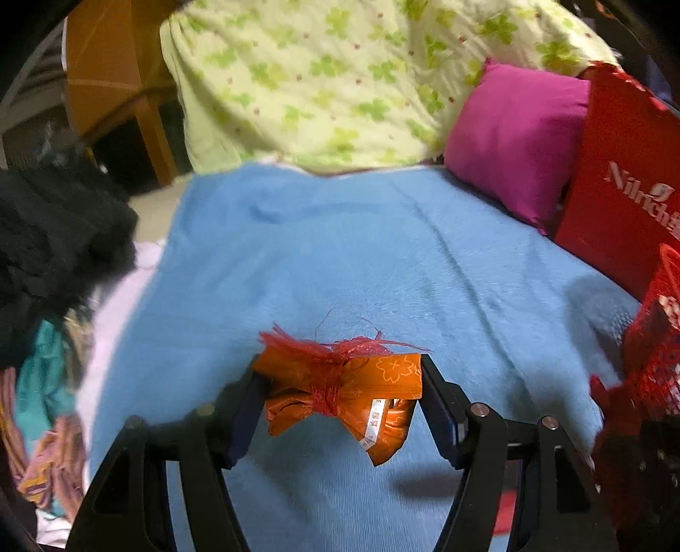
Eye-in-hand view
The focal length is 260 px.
Q1. Between pixel <379, 212> and pixel <260, 313>, which is further from where the shot was taken?
A1. pixel <379, 212>

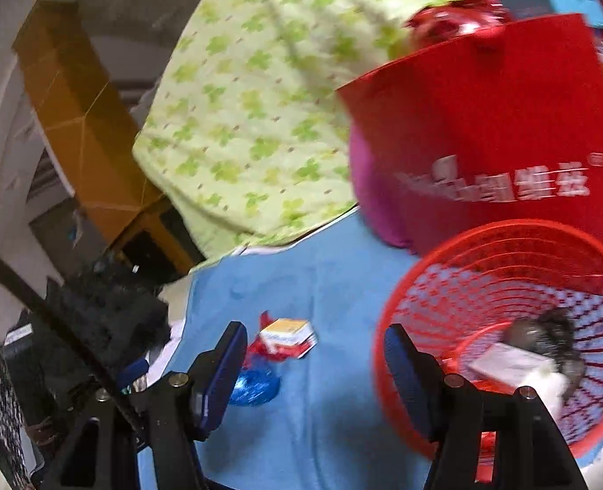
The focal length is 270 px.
Q2. Between pixel <525, 331> and pixel <162, 173>, which is further from where the shot was taken?
A2. pixel <162, 173>

